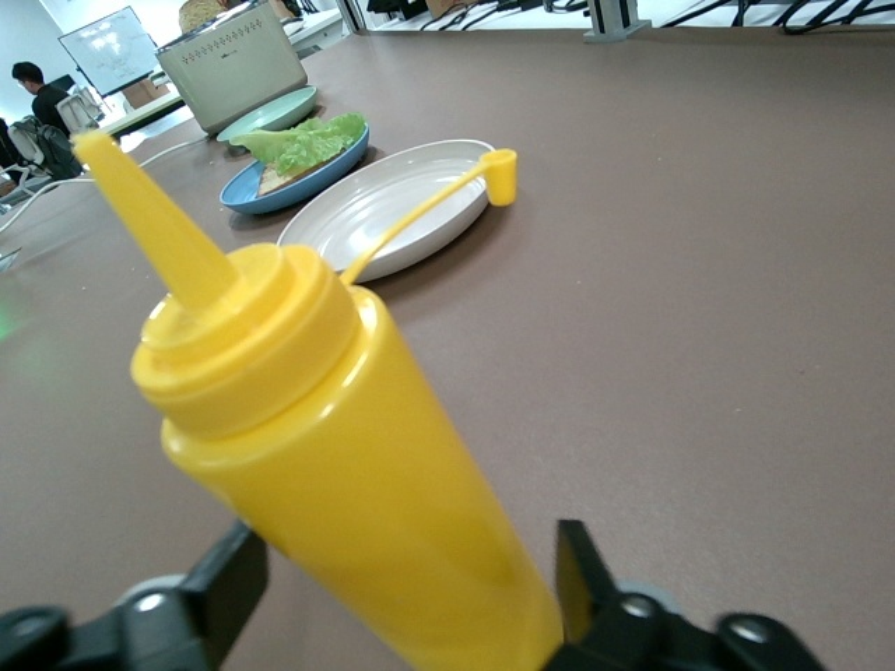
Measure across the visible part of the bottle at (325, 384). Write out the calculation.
Real size ~ 4.2 cm
Edges: (224, 502), (387, 312)
Size in pixels = sqrt((387 - 224)**2 + (502 - 312)**2) = 250 px
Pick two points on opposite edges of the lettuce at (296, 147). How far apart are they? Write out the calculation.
Real size ~ 13.9 cm
Edges: (254, 157), (362, 133)
Size in pixels = sqrt((362 - 254)**2 + (157 - 133)**2) = 111 px
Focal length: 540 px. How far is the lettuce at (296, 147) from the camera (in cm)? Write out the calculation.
Depth = focal length * real size / size in pixels = 540 * 13.9 / 111 = 67.6 cm
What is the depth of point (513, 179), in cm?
14.0
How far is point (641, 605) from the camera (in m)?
0.105
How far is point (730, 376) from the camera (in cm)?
22.7
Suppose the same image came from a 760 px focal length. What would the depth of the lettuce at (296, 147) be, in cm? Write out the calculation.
Depth = focal length * real size / size in pixels = 760 * 13.9 / 111 = 95.2 cm
